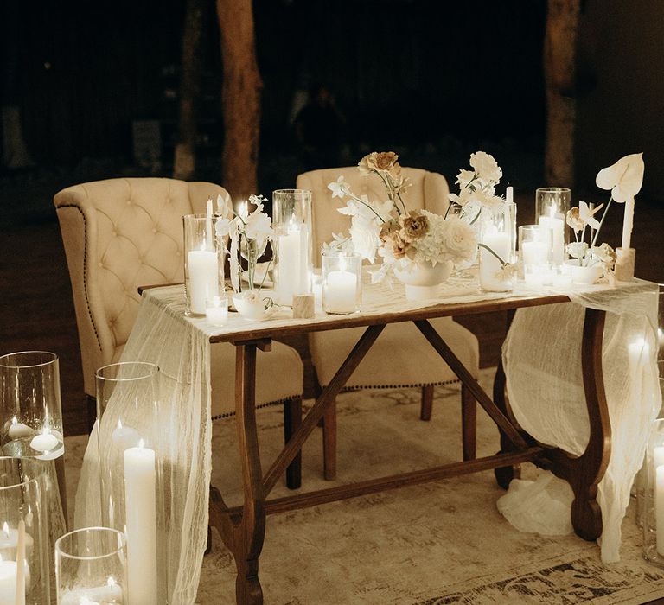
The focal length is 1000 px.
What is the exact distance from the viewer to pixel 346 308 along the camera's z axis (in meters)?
2.43

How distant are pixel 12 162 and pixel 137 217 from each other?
6.49 meters

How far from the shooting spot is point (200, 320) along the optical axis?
2418 millimetres

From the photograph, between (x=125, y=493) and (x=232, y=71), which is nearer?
(x=125, y=493)

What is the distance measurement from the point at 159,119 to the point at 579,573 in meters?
7.74

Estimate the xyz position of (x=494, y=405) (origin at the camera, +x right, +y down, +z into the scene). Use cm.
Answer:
(47, 30, 290)

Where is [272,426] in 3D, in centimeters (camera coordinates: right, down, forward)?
(-23, 48, 385)

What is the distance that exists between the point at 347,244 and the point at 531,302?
505 mm

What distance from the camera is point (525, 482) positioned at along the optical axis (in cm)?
308

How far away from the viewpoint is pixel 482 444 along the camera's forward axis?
3607 millimetres

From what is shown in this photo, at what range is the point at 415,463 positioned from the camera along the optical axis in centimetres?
346

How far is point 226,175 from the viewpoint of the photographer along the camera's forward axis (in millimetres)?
7086

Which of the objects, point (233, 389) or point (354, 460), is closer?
point (233, 389)

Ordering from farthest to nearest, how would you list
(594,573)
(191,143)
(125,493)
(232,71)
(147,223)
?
(191,143)
(232,71)
(147,223)
(594,573)
(125,493)

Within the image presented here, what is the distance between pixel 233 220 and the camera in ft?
8.15

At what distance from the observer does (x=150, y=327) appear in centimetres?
266

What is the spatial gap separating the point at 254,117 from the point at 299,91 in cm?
352

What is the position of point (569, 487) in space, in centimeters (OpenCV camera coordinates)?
(71, 55, 296)

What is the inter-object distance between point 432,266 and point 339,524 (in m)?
0.93

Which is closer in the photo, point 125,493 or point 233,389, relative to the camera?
point 125,493

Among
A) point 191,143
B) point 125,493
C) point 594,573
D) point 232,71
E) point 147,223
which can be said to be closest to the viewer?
point 125,493

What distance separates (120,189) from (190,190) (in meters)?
0.27

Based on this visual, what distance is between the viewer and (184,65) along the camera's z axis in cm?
867
